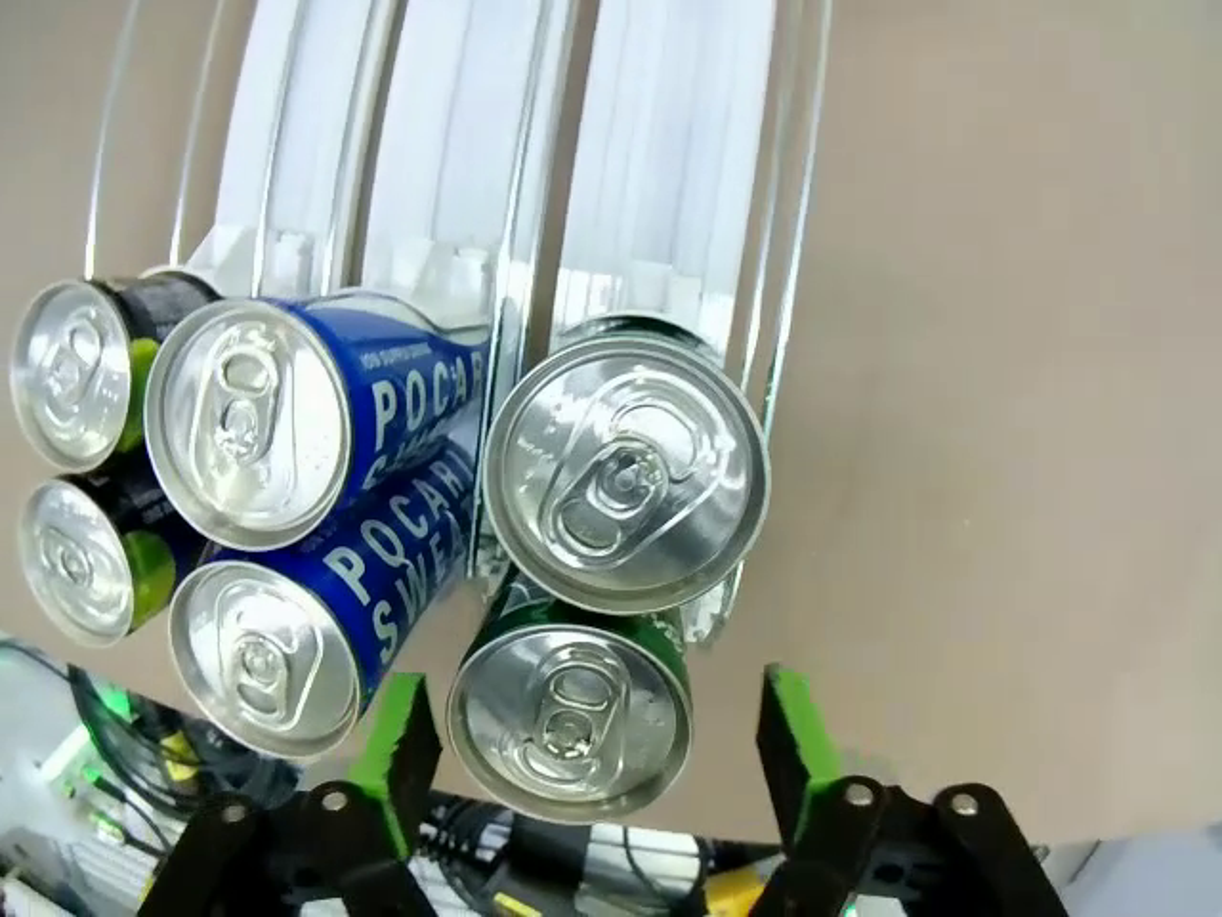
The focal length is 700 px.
<question>If this photo were rotated a full 360 degrees, would the silver-topped can at [569, 698] end up to the left or right of the blue can at [287, 405]?</question>
<answer>Right.</answer>
<question>With 12 o'clock as straight ahead, which is closer to the direction of the blue can at [287, 405] for a viewer at the camera looking where it looks: 9 o'clock or 3 o'clock?</question>
<answer>9 o'clock.</answer>
<question>In a NumPy image array indexed as img[row, col] with row 0 at the top, is the row index of the silver-topped can at [569, 698] smaller than that of the blue can at [287, 405]?</question>
<answer>No.</answer>
